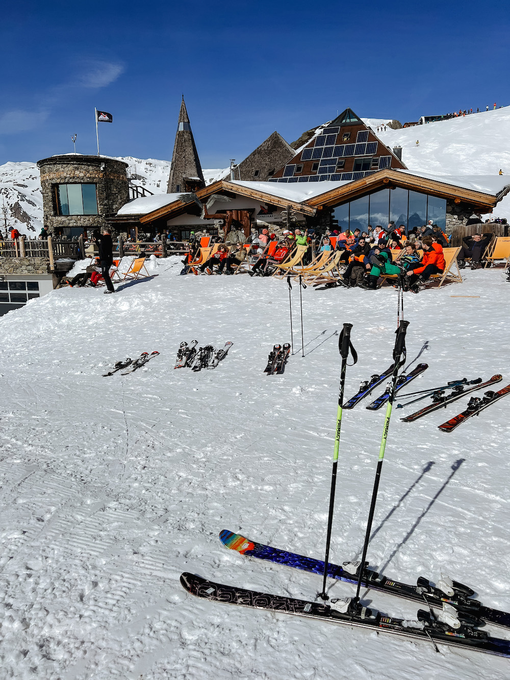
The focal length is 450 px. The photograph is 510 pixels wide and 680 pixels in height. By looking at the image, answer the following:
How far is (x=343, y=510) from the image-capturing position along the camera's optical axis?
3.59m

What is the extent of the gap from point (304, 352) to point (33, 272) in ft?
43.7

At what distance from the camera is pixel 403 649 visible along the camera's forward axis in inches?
93.4

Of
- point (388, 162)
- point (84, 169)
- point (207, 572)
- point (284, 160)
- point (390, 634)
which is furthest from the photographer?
point (284, 160)

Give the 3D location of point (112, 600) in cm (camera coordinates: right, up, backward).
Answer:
(-86, -158, -273)

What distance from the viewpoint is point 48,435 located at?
5.35 metres

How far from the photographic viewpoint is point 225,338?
941cm

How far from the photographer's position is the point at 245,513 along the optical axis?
3.62 meters

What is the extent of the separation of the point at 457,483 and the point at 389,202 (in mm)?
17153

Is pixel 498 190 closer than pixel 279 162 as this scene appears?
Yes

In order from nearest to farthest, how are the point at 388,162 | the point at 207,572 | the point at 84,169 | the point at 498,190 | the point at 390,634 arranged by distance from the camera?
1. the point at 390,634
2. the point at 207,572
3. the point at 498,190
4. the point at 388,162
5. the point at 84,169

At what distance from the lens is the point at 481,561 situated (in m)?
2.96

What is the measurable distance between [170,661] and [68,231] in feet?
109

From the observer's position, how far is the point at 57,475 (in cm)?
432

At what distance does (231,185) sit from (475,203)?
9963 mm

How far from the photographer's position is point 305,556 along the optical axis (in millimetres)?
3053

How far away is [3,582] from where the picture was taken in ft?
9.52

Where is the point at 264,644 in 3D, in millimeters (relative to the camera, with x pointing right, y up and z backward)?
(51, -1646, -2428)

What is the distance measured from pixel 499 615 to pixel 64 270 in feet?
58.6

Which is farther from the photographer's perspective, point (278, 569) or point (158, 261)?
point (158, 261)

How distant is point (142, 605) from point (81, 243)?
18.3 m

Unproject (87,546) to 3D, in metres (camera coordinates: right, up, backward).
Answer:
(-1.20, -1.48, -3.22)

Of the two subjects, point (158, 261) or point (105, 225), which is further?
point (105, 225)
